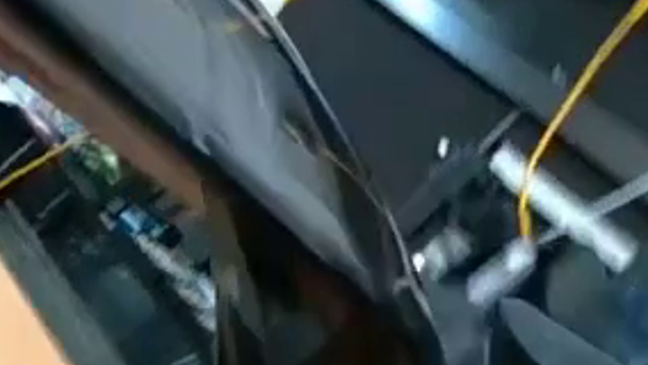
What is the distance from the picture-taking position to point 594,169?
145.54 inches

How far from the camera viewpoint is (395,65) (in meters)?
4.26

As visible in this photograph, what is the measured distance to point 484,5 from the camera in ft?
14.02

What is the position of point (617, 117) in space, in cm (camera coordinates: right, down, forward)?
(152.9, -33.9, 377.3)

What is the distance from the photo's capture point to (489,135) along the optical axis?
397.2 centimetres

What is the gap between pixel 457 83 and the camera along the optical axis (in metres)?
4.13

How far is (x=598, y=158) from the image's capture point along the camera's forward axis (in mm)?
3690

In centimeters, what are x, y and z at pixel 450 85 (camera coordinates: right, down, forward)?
(71.5, -54.4, 413.6)

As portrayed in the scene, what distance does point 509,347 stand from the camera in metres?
0.09

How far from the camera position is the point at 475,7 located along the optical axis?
14.059 ft

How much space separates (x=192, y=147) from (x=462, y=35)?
429.7 centimetres

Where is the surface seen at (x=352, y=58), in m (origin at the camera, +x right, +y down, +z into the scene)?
(0.171, -0.727, 4.339)

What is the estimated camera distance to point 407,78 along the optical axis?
421.1cm
